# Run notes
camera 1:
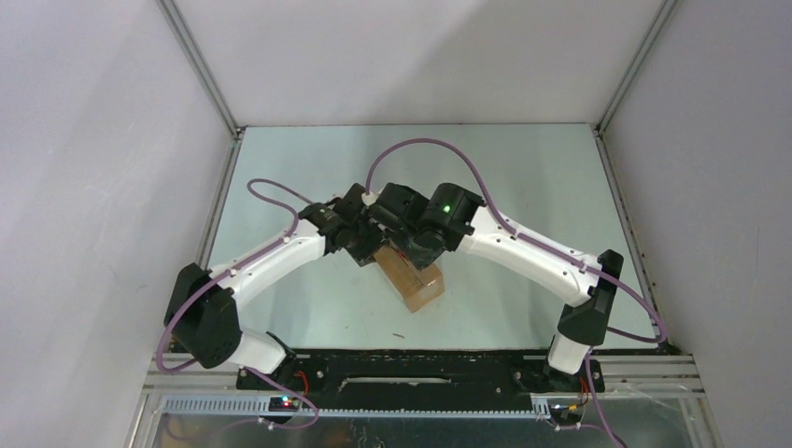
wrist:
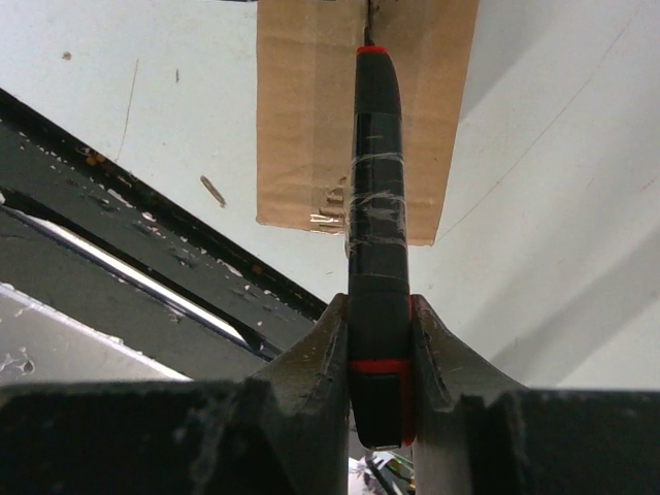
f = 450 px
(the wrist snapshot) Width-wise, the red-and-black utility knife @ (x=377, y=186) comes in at 17 mm.
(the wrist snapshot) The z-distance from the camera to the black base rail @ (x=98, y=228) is 342 mm.
